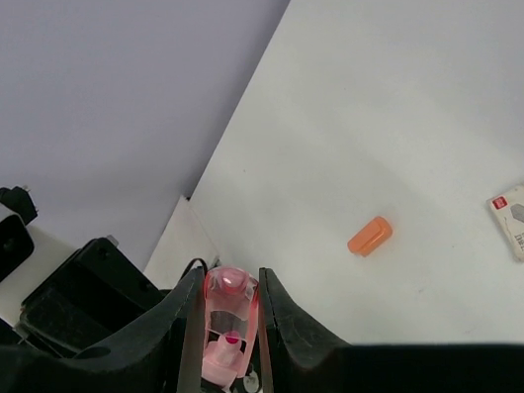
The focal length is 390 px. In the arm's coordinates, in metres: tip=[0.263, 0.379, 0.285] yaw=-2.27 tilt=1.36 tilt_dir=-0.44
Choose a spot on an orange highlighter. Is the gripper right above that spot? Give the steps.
Orange highlighter: at (378, 231)
Where the gripper would land: (233, 277)
Offset right in the picture ≈ -0.078 m (measured in the arm's xy plane; from this camera angle, the point appears right of the landing spot)
Offset up in the picture ≈ 0.095 m
Picture right, in the arm's axes = (cos(yaw), sin(yaw)) = (cos(-2.27), sin(-2.27)) = (-0.644, -0.765)
Picture up, in the arm's axes = (-sin(yaw), cos(yaw)) = (0.765, -0.644)
Move = offset right * picture right + offset up * picture up = -0.078 * (-0.644, -0.765) + 0.095 * (0.765, -0.644) = (0.123, -0.002) m
Target = tip + move = (0.263, 0.379) + (0.123, -0.002) = (0.386, 0.377) m
Distance to move = sqrt(0.123^2 + (-0.002)^2) = 0.123 m
Lined up (within 0.02 m)? 0.123 >= 0.02, so no
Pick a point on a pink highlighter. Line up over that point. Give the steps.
Pink highlighter: at (230, 290)
Where the gripper would land: (233, 277)
Offset right in the picture ≈ -0.003 m
Offset up in the picture ≈ -0.004 m
Picture right, in the arm's axes = (cos(yaw), sin(yaw)) = (cos(-2.27), sin(-2.27)) = (-0.644, -0.765)
Picture up, in the arm's axes = (-sin(yaw), cos(yaw)) = (0.765, -0.644)
Move = offset right * picture right + offset up * picture up = -0.003 * (-0.644, -0.765) + (-0.004) * (0.765, -0.644) = (-0.001, 0.005) m
Target = tip + move = (0.263, 0.379) + (-0.001, 0.005) = (0.262, 0.384) m
Distance to move = sqrt((-0.001)^2 + 0.005^2) = 0.005 m
Lined up before moving (within 0.02 m)? 0.005 < 0.02, so yes
